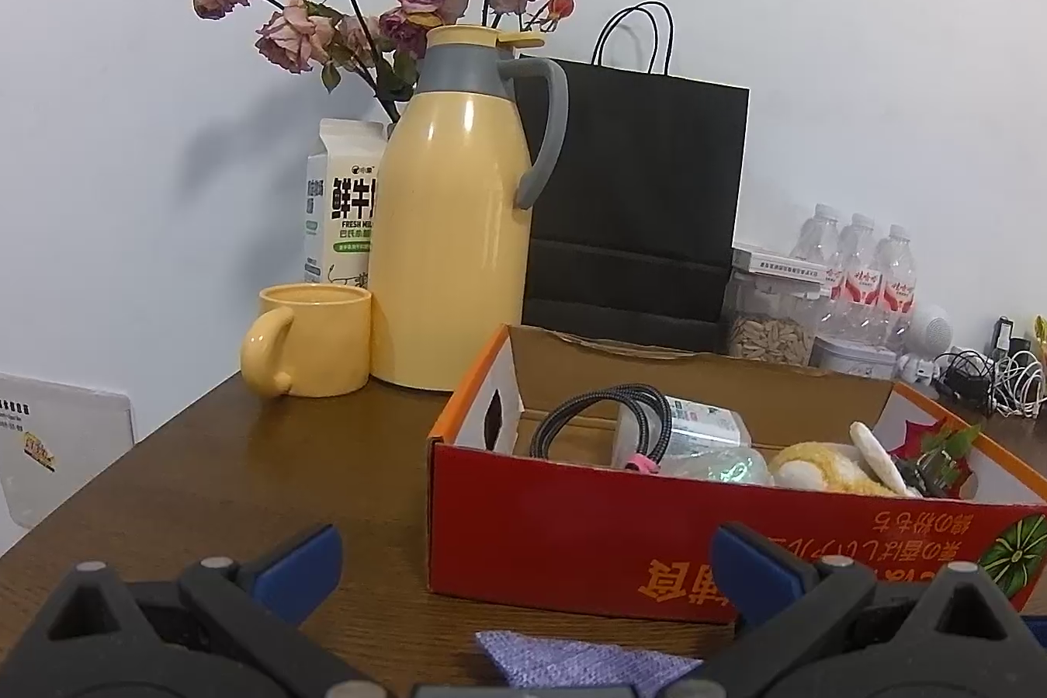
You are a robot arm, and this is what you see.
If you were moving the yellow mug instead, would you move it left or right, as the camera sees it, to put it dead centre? Right
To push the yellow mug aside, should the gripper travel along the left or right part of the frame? Left
